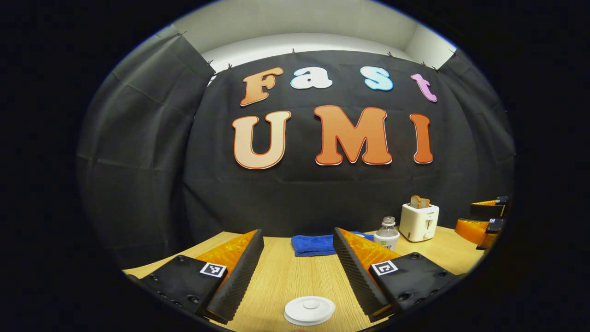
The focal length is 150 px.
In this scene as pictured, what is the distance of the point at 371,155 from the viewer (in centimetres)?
60.3

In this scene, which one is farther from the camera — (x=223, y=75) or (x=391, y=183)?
(x=223, y=75)

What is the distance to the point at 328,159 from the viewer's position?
63.8 centimetres

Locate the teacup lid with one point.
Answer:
(309,310)

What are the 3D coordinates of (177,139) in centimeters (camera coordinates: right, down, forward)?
(-62.3, -17.5, 57.9)

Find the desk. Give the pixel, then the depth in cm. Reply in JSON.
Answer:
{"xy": [286, 276], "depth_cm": 32.0}

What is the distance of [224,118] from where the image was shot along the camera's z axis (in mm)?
713

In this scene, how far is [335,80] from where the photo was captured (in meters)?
0.657

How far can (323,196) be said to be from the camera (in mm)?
642

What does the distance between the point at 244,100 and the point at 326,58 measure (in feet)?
2.001

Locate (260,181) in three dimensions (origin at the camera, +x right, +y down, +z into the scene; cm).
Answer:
(-16.1, 6.6, 65.9)

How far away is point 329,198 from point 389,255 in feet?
1.888

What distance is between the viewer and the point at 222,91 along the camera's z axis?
0.731 meters

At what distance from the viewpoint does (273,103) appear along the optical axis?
0.697m

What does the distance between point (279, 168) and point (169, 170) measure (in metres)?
0.556

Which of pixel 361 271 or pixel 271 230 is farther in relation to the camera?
pixel 271 230

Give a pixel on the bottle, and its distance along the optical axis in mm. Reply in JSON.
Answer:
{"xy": [386, 234], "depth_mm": 371}

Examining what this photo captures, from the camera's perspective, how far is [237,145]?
686 mm

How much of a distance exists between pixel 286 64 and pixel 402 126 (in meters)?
0.801
